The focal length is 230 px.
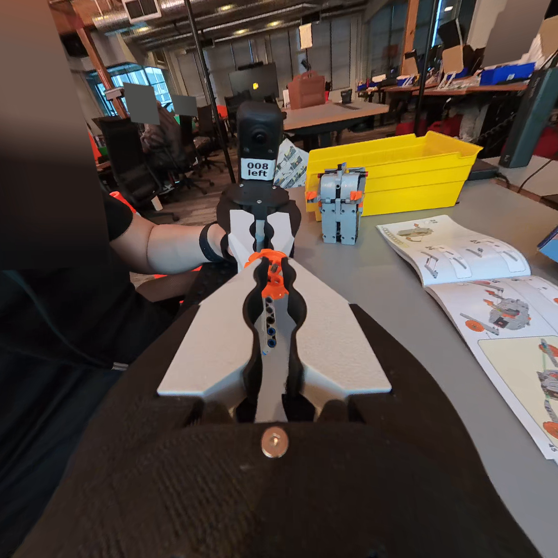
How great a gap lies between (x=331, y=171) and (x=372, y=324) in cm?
34.6

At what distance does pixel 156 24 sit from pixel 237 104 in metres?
5.671

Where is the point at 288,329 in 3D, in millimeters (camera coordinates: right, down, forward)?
(12, 61, 282)

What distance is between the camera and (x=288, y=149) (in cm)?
151.9

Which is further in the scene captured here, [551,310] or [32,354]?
[551,310]

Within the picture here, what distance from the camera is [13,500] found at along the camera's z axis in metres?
0.185

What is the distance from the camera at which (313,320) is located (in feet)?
0.287

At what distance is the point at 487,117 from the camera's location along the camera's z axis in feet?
8.189

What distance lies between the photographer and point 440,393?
0.208 feet

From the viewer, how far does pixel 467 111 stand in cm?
271.9

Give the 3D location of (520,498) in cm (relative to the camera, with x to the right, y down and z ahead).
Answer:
(15.1, 13.7, 14.6)

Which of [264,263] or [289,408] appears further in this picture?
[289,408]

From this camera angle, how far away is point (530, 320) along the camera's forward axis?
0.761 feet

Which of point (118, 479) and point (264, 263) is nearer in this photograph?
point (118, 479)

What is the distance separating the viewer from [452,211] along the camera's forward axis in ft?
1.445

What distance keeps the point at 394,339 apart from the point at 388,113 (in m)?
6.265

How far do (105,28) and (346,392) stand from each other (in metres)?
7.619

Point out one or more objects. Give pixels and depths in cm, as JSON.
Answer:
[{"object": "table", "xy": [377, 302], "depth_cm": 29.3}, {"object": "yellow bin", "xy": [392, 175], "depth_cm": 42.1}]
